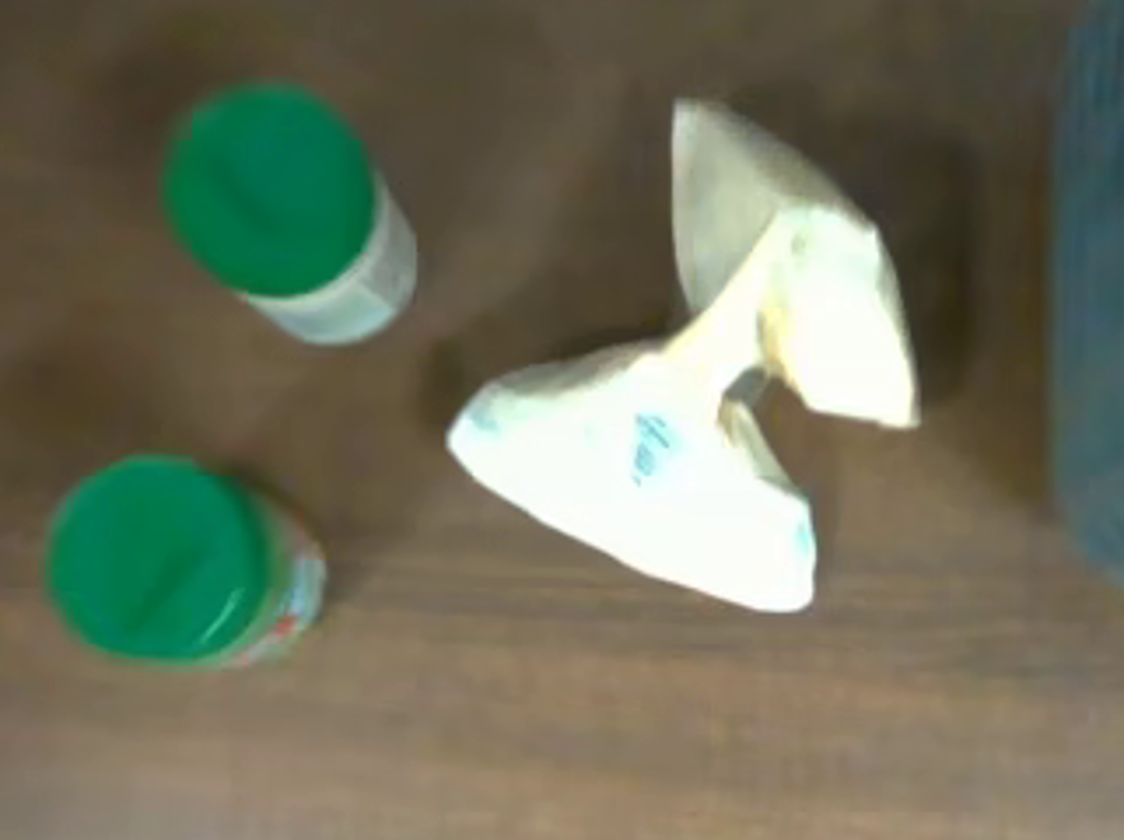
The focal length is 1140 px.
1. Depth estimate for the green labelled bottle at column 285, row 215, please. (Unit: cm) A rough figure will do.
Somewhere near 38 cm.
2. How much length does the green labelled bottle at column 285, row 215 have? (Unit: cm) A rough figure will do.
It comes to about 10 cm.
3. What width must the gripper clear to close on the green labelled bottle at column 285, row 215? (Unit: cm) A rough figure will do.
About 6 cm.
